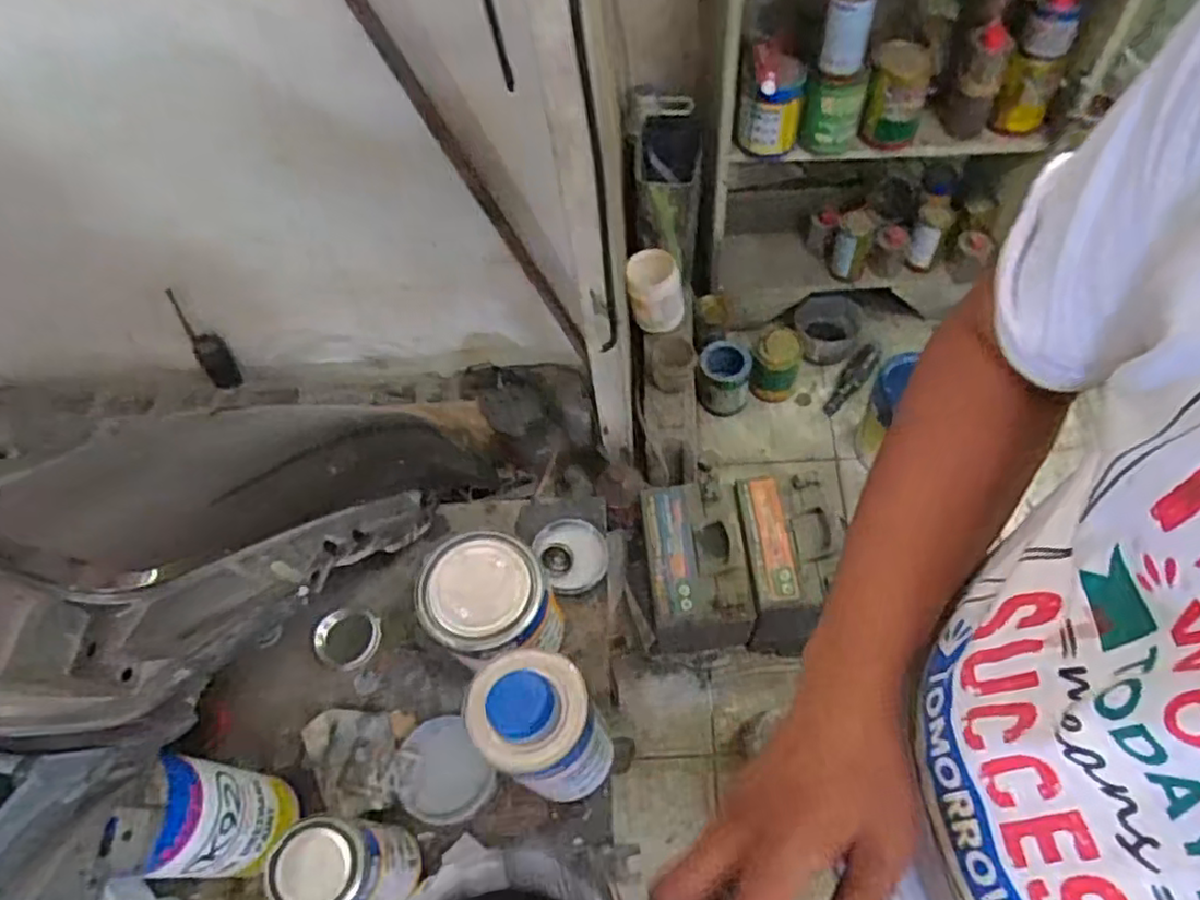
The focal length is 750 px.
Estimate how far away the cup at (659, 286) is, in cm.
144.6
